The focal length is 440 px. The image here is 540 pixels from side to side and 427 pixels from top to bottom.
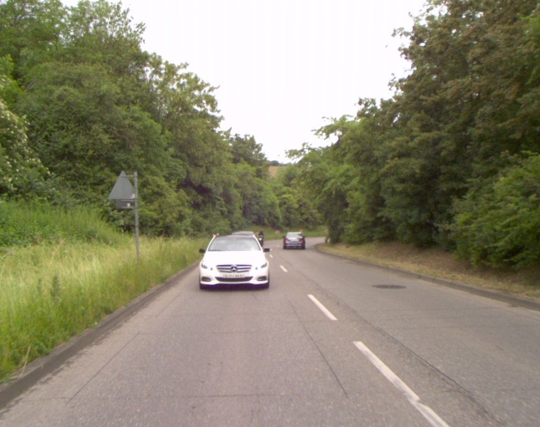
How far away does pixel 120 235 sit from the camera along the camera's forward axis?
66.8 ft

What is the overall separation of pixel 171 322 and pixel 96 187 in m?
17.2

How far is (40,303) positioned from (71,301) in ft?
4.69

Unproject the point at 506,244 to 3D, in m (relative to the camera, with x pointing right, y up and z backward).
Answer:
(5.13, -0.70, -9.91)

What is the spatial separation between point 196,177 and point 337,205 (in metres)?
11.4

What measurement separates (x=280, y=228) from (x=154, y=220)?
48984mm

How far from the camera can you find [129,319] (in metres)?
7.85

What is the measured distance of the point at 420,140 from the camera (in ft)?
49.4

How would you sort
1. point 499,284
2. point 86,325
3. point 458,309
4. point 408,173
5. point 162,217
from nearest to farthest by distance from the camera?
point 86,325
point 458,309
point 499,284
point 408,173
point 162,217

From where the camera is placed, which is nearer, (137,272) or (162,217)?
(137,272)

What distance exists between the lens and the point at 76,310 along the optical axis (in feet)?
21.4

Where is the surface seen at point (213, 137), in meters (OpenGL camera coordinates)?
(-5.32, 6.83, -39.73)

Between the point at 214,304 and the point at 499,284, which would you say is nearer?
the point at 214,304

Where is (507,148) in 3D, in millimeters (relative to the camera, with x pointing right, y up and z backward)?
(7703, 2075, -14978)

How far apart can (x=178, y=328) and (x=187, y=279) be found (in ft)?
24.1

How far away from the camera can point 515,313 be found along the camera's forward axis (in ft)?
27.2

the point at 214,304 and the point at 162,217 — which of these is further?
the point at 162,217

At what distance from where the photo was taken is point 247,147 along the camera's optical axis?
236 ft

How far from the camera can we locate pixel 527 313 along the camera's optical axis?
8122mm

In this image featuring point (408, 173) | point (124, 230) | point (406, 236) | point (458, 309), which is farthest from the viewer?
point (124, 230)

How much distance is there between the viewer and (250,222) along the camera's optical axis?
63318mm

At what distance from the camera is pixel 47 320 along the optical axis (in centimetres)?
529

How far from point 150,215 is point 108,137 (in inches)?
195
